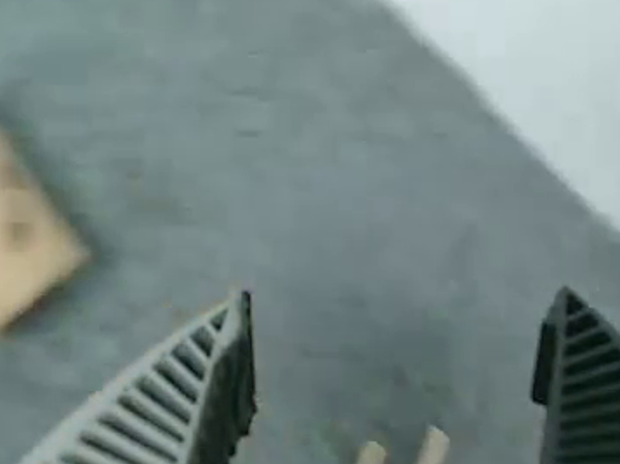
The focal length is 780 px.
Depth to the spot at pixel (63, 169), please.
about 36.2 cm
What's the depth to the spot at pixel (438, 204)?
about 43.9 cm
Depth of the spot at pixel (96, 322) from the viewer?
about 34.3 cm
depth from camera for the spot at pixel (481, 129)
about 46.3 cm
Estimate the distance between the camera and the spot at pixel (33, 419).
about 32.0 cm
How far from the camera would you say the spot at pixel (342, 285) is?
about 39.6 cm
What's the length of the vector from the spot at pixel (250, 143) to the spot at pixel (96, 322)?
about 12.2 cm
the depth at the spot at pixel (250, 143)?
about 40.5 cm
